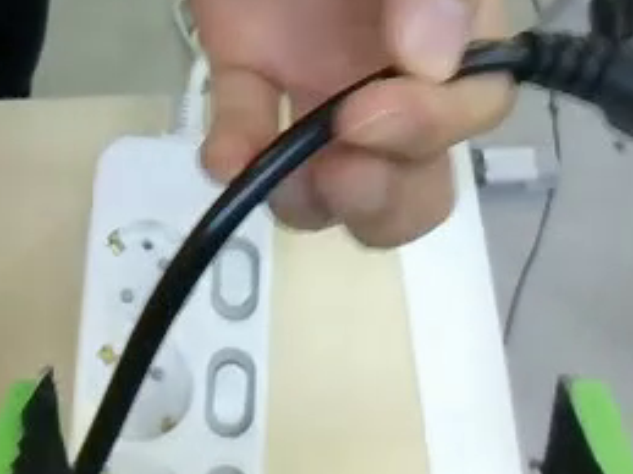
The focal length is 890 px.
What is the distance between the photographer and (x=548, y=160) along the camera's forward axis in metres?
1.472

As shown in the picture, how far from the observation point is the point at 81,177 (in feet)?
1.191

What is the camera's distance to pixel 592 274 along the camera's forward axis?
1.440 m

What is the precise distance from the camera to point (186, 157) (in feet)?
1.063

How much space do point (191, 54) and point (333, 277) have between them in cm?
109.0

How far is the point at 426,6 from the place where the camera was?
6.03 inches

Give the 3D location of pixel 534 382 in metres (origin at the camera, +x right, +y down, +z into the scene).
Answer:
(0.346, 0.235, 1.374)

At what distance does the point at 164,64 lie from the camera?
137.7cm

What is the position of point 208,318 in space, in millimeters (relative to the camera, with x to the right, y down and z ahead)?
(-38, 29, 312)

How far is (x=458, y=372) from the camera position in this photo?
36.2 centimetres

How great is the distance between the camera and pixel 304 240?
14.35 inches

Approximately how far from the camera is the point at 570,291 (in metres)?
1.426

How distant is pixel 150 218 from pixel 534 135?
1.256m

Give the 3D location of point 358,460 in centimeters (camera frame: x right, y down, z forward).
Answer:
(1.7, 8.9, 34.6)

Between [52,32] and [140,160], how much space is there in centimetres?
113.5
